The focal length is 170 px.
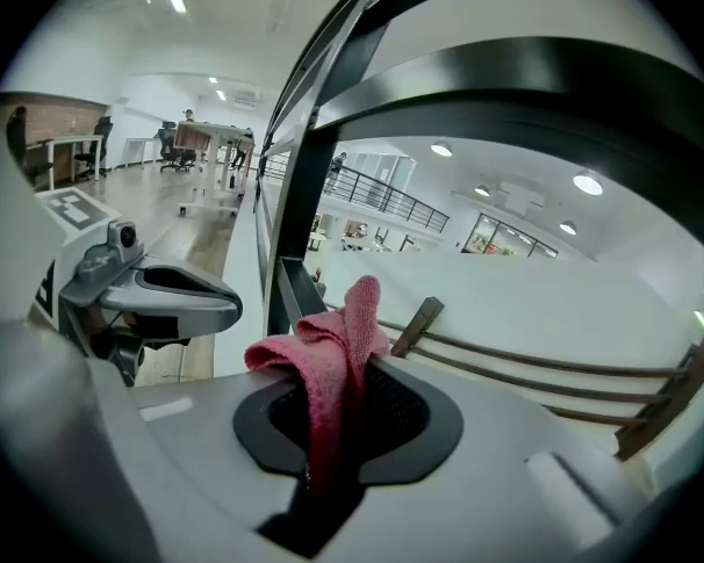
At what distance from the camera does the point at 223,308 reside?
11.3 cm

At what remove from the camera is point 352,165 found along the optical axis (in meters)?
5.90

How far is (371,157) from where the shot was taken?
532.7 centimetres

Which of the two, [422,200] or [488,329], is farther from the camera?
[422,200]

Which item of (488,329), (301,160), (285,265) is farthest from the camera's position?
(488,329)

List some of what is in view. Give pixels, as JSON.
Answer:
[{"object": "pink cloth", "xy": [335, 347]}]

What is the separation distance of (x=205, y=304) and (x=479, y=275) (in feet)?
4.50

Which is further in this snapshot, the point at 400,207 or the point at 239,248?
the point at 400,207

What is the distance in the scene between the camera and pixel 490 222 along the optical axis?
4.65m

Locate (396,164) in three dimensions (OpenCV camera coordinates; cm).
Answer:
(133.2, -352.5, 449.5)

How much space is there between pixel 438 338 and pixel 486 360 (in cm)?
40.3

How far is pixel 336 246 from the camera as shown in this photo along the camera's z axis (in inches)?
172.92

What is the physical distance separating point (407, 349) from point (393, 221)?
12.583 ft

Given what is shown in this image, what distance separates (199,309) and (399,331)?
1.69 metres

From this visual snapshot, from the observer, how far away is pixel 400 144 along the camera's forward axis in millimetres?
3486

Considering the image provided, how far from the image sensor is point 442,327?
1.28 meters

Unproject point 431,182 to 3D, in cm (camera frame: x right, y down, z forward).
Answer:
(243.3, -301.4, 456.3)

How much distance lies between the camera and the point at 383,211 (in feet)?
14.95
